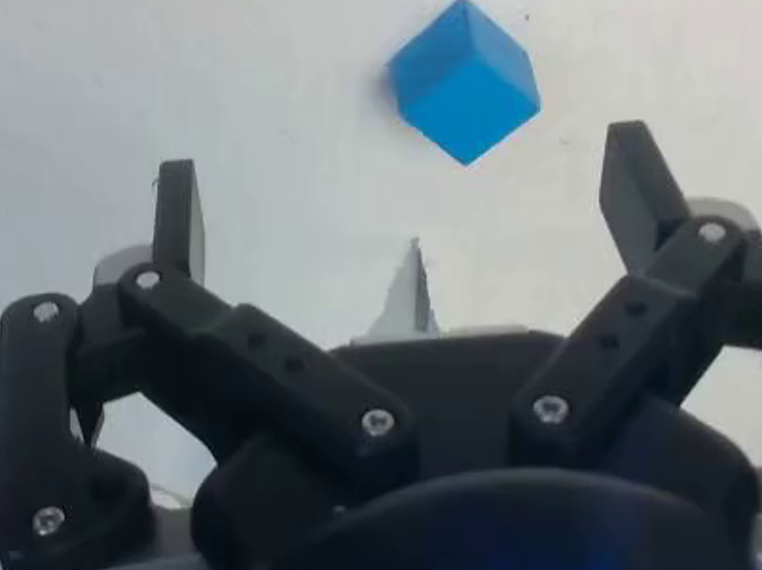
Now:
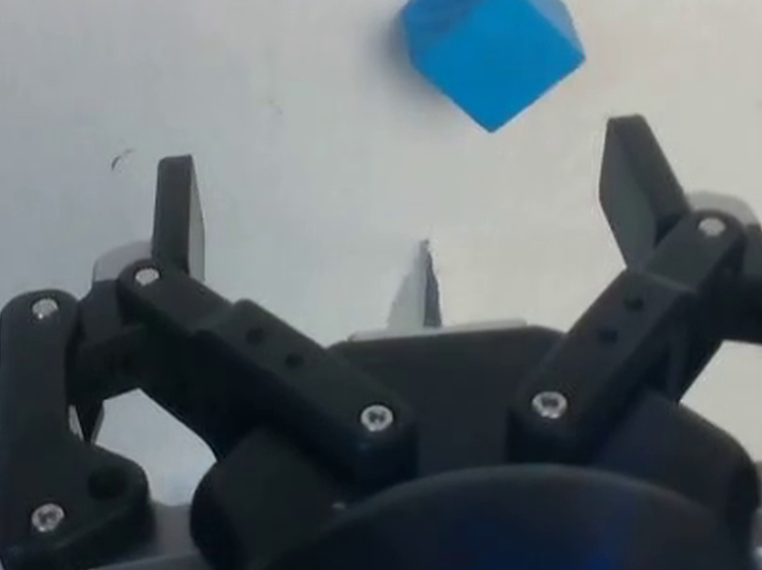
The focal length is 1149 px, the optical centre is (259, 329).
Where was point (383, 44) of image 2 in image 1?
[373, 89]
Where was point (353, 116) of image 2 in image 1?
[352, 141]
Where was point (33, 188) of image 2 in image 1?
[84, 202]
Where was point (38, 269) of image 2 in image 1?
[89, 266]
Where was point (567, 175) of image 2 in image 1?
[533, 184]
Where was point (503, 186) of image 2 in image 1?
[479, 194]
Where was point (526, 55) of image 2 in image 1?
[490, 107]
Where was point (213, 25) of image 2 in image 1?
[233, 74]
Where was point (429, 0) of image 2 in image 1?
[412, 56]
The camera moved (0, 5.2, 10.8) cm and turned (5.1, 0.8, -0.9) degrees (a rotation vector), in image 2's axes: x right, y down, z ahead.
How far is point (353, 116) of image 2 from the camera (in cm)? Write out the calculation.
Match in image 1: (352, 141)
Lens distortion: small
Without the rotation = (352, 141) rotated by (-5.1, -0.8, 0.9) degrees = (337, 246)
Shift in y = 246 − 116 = 130 px
Pixels from centre = 246 − 329 = -83 px
Depth = (focal length × move down − pixels from centre × move ahead) / shift = (1149 × 5.2 − (-83) × 10.8) / 130 = (5974.8 − (-896.4)) / 130 = 6871.2 / 130 = 52.9 cm
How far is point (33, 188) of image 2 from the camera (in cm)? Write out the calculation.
Match in image 1: (84, 202)
Lens distortion: small
Without the rotation = (84, 202) rotated by (-5.1, -0.8, 0.9) degrees = (70, 302)
Shift in y = 302 − 188 = 114 px
Pixels from centre = 302 − 329 = -27 px
Depth = (focal length × move down − pixels from centre × move ahead) / shift = (1149 × 5.2 − (-27) × 10.8) / 114 = (5974.8 − (-291.6)) / 114 = 6266.4 / 114 = 55.0 cm
